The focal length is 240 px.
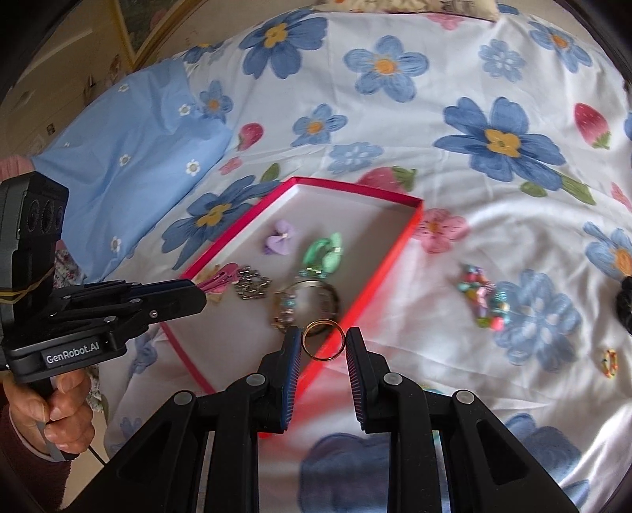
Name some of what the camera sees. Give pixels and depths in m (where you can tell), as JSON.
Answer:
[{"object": "bangle", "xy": [316, 300]}, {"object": "colourful bead bracelet", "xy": [483, 296]}, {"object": "red-rimmed white tray", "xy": [410, 225], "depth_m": 0.233}, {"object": "blue pillow", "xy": [130, 166], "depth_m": 0.560}, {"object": "small beaded ring", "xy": [609, 362]}, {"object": "gold ring", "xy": [323, 339]}]

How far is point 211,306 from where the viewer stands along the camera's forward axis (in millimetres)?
266

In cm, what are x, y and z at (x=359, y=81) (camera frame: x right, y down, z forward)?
(8.6, -41.9, 41.5)

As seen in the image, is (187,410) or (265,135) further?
(265,135)

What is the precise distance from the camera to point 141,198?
51.8 cm

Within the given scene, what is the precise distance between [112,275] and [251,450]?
647mm

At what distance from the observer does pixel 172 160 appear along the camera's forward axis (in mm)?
561

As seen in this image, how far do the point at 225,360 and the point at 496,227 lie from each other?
1.094ft

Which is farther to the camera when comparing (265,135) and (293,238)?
(265,135)

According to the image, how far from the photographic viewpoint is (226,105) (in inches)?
23.78

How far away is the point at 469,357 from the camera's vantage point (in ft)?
0.511

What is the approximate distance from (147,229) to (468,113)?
0.828 meters

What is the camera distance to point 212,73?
0.530 metres

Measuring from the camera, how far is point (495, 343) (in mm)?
155

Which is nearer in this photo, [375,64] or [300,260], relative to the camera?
[300,260]

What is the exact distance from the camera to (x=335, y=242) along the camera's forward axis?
0.823 feet

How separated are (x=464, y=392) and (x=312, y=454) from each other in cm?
12.0

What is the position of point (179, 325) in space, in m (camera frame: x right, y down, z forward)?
(-0.174, 0.068, 0.258)
